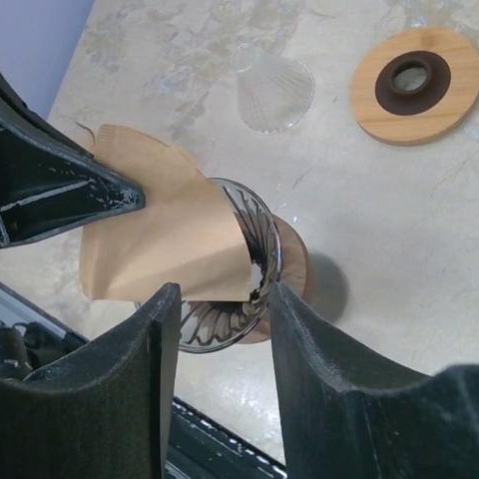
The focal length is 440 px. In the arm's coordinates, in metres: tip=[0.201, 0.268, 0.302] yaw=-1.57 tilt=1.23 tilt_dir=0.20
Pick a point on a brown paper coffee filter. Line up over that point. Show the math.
Brown paper coffee filter: pixel (175, 241)
Spot straight below the gripper: (384, 340)
Error right in the image ≈ -0.086 m
Error up in the image ≈ 0.054 m
Image right, in the arm's axes = (cos(yaw), sin(yaw)) = (cos(-1.57), sin(-1.57)) = (0.001, -1.000)
Image up, in the arm's axes = (-sin(yaw), cos(yaw)) = (1.000, 0.001)
Move = error right × image right + error up × image up = -0.086 × (0.001, -1.000) + 0.054 × (1.000, 0.001) = (0.054, 0.086) m
New position = tip + move = (0.201, 0.268) + (0.054, 0.086) = (0.255, 0.354) m
Distance to move = √(0.054² + 0.086²) = 0.102 m
Lined up already (within 0.02 m)? 0.102 ≥ 0.02, so no
